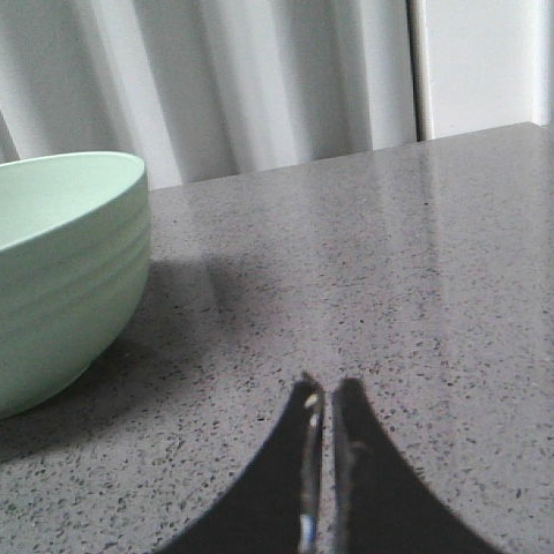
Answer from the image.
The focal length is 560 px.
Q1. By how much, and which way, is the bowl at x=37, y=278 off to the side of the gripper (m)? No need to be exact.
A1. left by 0.11 m

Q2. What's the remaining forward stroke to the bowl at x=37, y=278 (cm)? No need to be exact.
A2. approx. 11 cm

